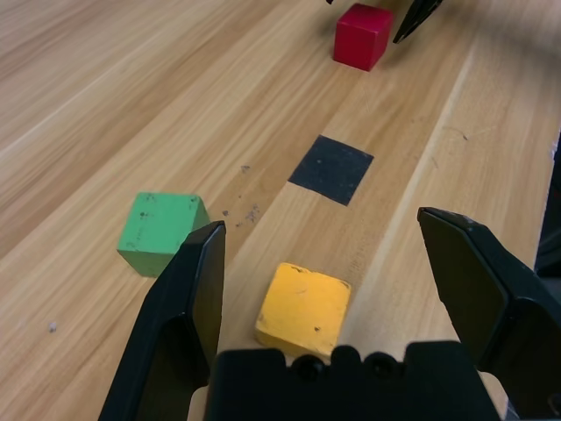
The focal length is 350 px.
Checking: how far is the green block at column 162, row 230 from my camera right now? (in cm)
About 19.6 centimeters.

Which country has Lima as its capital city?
Peru.

Pixel column 433, row 14 is how far from the camera? (in cm)
39.5 centimeters from the camera.

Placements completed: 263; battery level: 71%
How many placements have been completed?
A total of 263 placements have been completed.

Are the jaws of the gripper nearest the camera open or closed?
The jaws of the nearest gripper are open.

What's the camera depth reading for the yellow block at column 302, row 307? (in cm)
I'd estimate 16.9 centimeters.

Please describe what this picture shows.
The picture shows a wooden surface with green, yellow and red blocks and a flat dark square, viewed from behind the open black jaws of a gripper, with part of another dark object beside the red block.

Is it the case that pixel column 261, row 252 lies farther from the camera than pixel column 371, row 335?
Yes

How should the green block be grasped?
Grip it gently by opposite sides.

